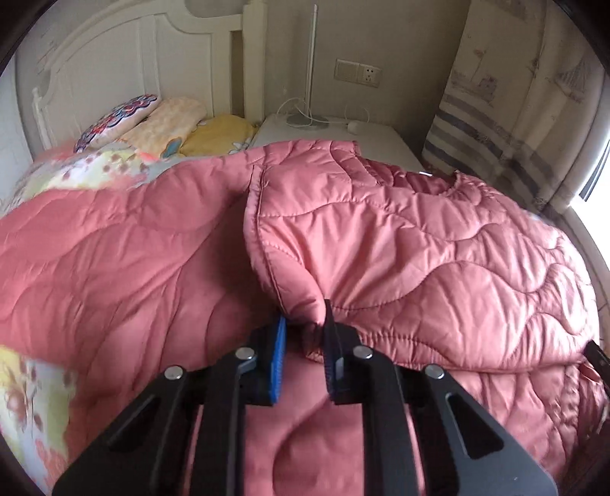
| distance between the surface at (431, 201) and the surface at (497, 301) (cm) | 9.9 |
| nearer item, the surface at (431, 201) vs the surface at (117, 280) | surface at (117, 280) |
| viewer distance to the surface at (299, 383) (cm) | 10.4 |
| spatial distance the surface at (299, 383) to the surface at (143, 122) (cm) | 83.7 |
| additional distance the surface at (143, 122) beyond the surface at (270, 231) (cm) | 42.3 |
